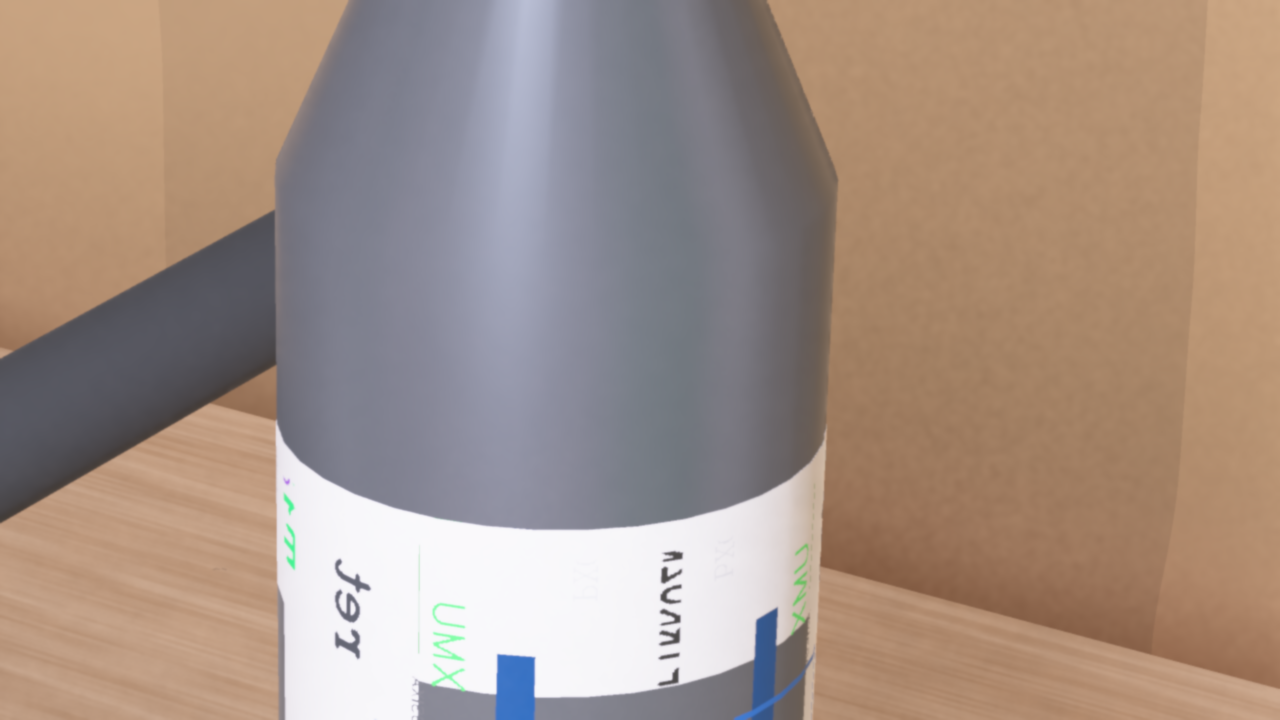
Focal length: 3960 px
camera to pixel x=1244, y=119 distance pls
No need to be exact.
roughly 850 mm
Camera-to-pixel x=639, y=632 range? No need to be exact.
roughly 522 mm
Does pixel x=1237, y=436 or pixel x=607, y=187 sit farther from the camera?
pixel x=1237, y=436
